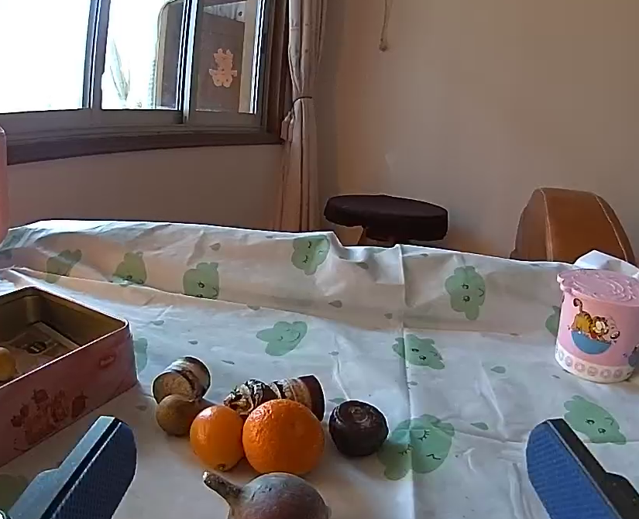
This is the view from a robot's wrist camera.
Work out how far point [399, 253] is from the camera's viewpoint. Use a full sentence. The camera's distance to point [399, 253] comes out to 0.53 m.
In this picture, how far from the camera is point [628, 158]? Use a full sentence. The camera's distance to point [628, 158] comes out to 2.05 m.
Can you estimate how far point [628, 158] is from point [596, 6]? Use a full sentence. Measured in 3D, the distance from point [596, 6] to point [628, 158] is 0.83 m.
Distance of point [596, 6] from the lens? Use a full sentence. The distance from the camera to point [596, 6] is 1.94 m.
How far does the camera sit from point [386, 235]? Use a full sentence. Point [386, 235] appears at a camera distance of 2.18 m.
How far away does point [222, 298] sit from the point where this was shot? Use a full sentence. Judging by eye, point [222, 298] is 0.51 m from the camera.
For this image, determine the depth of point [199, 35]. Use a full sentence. Point [199, 35] sits 1.87 m from the camera.
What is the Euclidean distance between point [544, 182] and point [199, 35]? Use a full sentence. From point [544, 182] to point [199, 35] it is 1.84 m.
